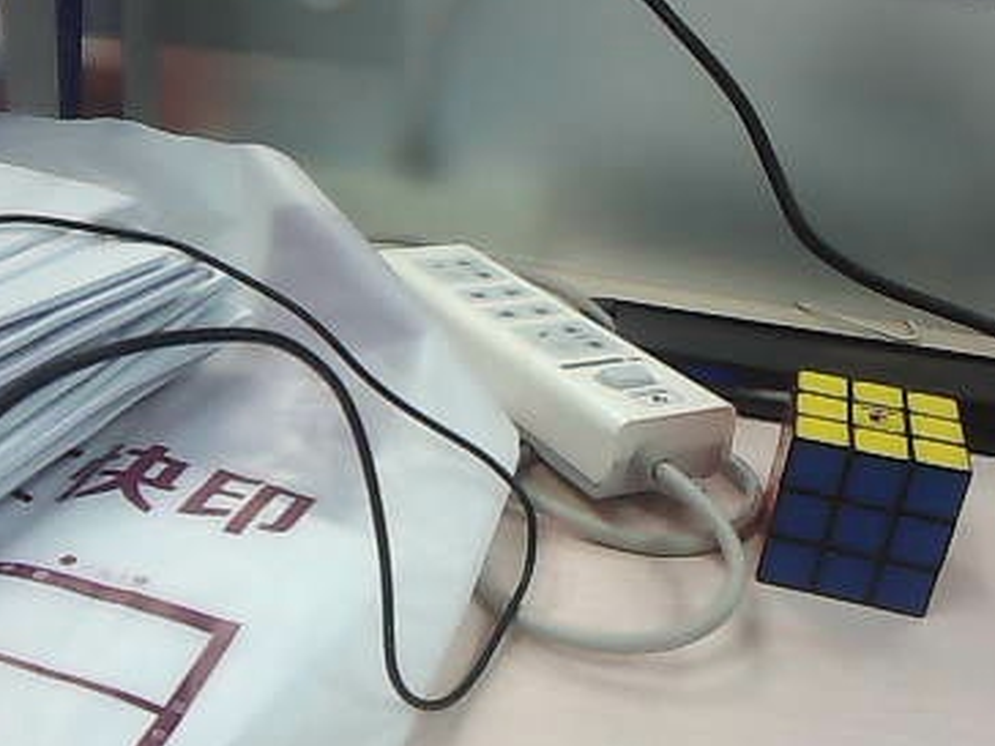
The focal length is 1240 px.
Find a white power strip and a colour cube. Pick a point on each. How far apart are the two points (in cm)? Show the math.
White power strip: pixel (608, 411), depth ≈ 43.5 cm
Colour cube: pixel (867, 490), depth ≈ 40.5 cm
Offset across the image ≈ 8.6 cm
Depth offset = 43.5 - 40.5 = 3.0 cm
Distance = sqrt(offset across the image^2 + depth offset^2) = sqrt(8.6^2 + 3.0^2) = 9.1 cm
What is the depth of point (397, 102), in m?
0.650
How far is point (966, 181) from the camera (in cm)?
63.4
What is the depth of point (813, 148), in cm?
63.5
